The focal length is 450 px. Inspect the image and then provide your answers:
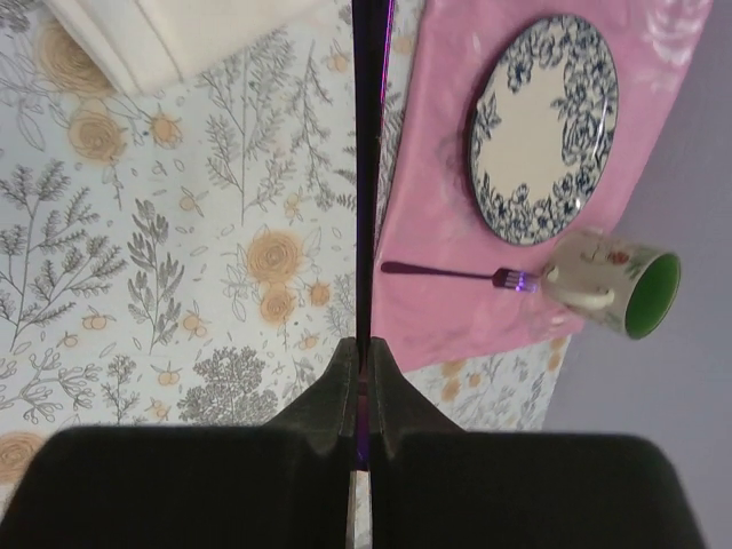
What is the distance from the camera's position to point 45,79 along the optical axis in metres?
0.240

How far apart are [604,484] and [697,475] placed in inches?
26.76

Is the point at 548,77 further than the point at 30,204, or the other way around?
the point at 548,77

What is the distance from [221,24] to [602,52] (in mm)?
375

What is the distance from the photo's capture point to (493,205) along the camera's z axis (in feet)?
1.460

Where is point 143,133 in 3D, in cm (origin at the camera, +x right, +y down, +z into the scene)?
(-13.7, -9.0, 27.4)

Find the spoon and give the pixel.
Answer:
(366, 172)

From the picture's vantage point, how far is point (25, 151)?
0.809 feet

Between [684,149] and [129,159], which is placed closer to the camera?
[129,159]

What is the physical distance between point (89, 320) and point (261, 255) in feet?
0.403

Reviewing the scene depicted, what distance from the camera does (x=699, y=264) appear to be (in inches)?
20.98

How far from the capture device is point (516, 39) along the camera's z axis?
1.255 ft

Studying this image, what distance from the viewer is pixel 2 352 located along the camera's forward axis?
274 millimetres

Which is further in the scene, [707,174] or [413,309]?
[707,174]

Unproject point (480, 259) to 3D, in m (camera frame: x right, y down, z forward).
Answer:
(0.121, -0.022, 0.474)

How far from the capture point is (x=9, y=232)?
0.837ft

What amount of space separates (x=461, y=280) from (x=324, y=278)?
0.160 metres

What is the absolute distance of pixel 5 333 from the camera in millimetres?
271
